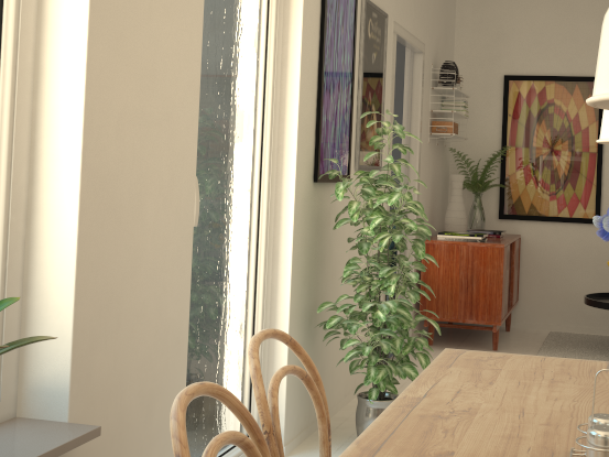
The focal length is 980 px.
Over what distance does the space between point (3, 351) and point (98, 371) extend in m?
0.64

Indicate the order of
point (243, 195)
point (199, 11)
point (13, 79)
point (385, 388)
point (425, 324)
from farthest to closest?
point (425, 324)
point (385, 388)
point (243, 195)
point (199, 11)
point (13, 79)

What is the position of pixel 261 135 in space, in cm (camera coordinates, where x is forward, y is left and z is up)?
(389, 17, 37)

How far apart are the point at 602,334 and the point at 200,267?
4.83 metres

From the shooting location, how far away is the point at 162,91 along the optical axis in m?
2.76

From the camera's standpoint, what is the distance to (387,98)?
5455mm

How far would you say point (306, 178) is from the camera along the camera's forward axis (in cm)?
410

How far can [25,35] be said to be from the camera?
2365mm

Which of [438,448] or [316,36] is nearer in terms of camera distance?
[438,448]

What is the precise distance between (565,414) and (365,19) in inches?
135

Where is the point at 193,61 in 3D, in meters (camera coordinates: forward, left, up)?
(2.95, 0.33, 0.50)

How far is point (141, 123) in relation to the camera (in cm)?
266

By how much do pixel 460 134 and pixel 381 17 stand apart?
8.77 feet

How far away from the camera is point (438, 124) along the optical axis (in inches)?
266

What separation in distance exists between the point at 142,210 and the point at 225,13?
1.05 meters

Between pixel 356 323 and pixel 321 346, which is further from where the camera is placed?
pixel 321 346

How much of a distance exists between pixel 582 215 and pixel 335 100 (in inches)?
143

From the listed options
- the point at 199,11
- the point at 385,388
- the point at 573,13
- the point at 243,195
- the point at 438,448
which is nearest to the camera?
the point at 438,448

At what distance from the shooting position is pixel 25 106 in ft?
7.84

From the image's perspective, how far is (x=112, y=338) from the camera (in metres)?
2.60

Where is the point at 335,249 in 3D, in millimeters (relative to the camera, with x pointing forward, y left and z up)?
(4595, -146, -96)

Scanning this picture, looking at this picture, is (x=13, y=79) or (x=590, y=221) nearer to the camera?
(x=13, y=79)

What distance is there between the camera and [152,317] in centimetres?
281
